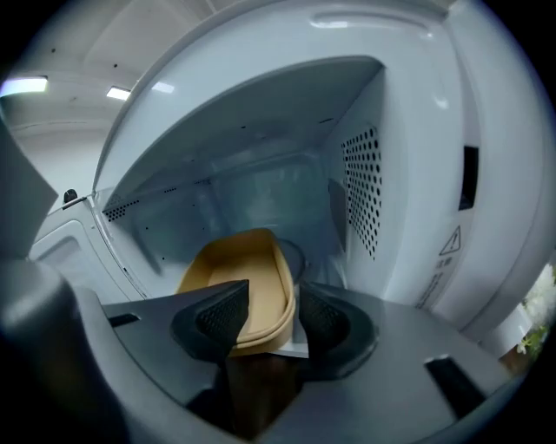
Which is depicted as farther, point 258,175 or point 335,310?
point 258,175

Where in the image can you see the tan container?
(231, 273)

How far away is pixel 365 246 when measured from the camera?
0.07 metres

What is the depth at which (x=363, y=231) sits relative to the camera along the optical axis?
74 mm

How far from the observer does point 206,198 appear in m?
0.31

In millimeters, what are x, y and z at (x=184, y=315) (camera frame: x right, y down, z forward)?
(-41, 42, 42)

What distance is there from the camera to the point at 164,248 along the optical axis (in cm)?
20.3

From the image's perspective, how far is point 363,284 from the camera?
75 mm

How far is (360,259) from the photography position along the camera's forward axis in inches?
3.20

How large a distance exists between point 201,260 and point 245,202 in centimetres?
18.5

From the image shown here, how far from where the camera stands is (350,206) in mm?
98

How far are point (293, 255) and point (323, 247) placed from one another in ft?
0.18

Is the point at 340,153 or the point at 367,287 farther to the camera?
the point at 340,153

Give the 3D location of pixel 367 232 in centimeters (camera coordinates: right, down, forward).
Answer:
(5.2, 0.8, 6.7)

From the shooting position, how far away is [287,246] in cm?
26.1

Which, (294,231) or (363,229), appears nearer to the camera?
(363,229)

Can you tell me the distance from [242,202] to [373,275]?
30.7 cm

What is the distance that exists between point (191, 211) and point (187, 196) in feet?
0.12
